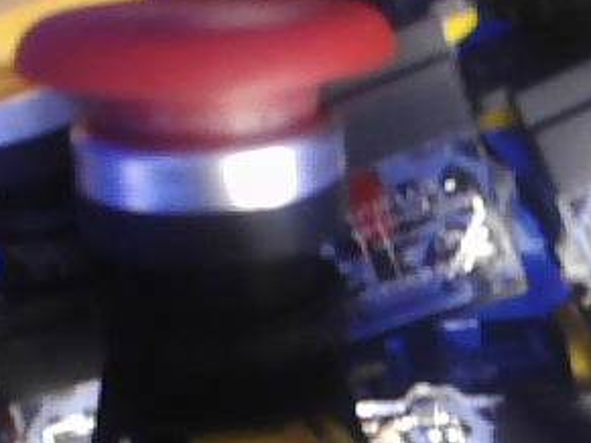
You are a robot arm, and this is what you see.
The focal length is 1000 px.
The range from the camera to the point at (13, 399) is 4.9 inches.
Relative to the camera, the point at (281, 106) sits at a depth of 3.7 inches.
Along the viewing axis, the point at (512, 171) lies beyond the point at (303, 257) by 1.1 inches.
In camera coordinates, the point at (557, 257) has a depth of 5.2 inches.
From the lens, the point at (256, 37) is about 3.4 inches away.
In the real scene, the point at (281, 106) and the point at (303, 257) are separated by 0.7 inches, point to point.
In this image, the depth of the point at (346, 43) is roughly 3.5 inches.
